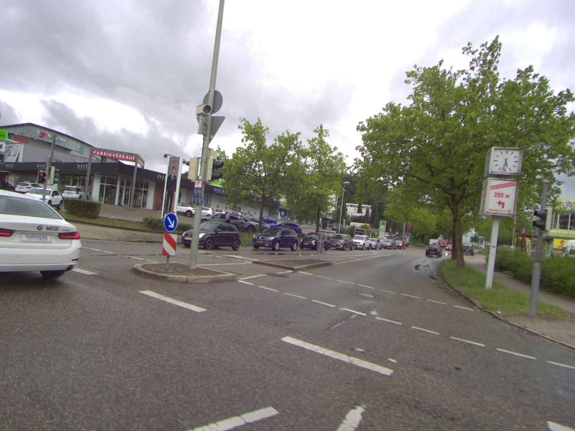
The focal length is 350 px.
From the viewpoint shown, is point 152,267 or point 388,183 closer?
point 152,267

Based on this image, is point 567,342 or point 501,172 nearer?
point 567,342

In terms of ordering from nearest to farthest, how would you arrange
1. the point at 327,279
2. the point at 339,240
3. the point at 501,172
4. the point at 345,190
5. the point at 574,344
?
the point at 574,344 → the point at 327,279 → the point at 501,172 → the point at 339,240 → the point at 345,190

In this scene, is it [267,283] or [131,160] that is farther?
[131,160]

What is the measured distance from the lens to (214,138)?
357 inches

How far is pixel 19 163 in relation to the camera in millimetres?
56494

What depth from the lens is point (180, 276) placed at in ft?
25.0

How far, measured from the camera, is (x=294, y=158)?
26.8 metres

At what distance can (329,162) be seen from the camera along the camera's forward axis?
121ft

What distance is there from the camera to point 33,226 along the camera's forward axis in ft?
16.1

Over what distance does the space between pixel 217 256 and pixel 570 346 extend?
11.4 meters

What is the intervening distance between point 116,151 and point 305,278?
32752 millimetres

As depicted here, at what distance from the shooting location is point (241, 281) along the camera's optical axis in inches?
345

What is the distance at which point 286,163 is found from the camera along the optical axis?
1201 inches

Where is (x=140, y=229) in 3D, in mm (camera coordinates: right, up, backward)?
(-10102, -943, -24033)

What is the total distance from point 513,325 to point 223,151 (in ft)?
80.4

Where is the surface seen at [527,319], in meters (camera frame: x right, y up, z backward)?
(6.18, -2.58, -9.30)

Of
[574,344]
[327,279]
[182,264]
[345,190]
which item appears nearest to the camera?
[574,344]

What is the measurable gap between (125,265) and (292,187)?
25.0 meters

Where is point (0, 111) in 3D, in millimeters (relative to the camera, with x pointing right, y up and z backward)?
(-25286, 8840, -30645)

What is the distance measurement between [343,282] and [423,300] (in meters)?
2.44

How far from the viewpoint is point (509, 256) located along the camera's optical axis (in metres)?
25.2

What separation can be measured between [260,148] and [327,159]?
1441 centimetres
